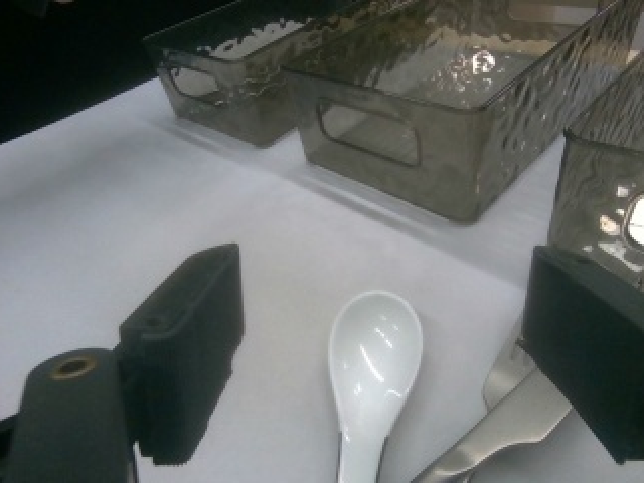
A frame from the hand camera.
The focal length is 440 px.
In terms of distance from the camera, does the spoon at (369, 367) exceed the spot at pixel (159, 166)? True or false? False.
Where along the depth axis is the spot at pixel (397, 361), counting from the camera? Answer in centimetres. 20.1
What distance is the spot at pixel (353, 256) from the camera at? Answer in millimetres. 263
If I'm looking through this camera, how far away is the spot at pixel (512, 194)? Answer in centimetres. 27.7
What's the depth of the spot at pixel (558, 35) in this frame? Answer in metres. 0.398
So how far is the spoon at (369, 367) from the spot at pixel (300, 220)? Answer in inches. 4.9
